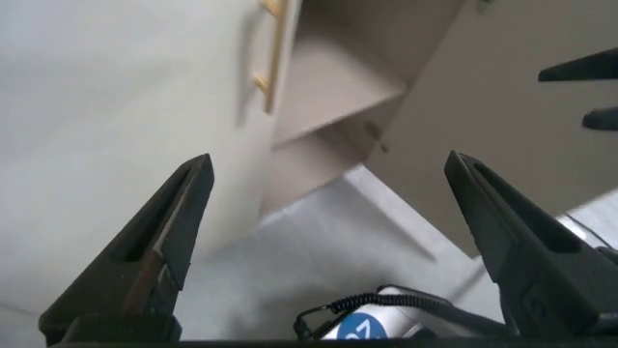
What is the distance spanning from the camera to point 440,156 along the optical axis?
728 mm

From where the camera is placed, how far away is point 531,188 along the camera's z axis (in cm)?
60.8
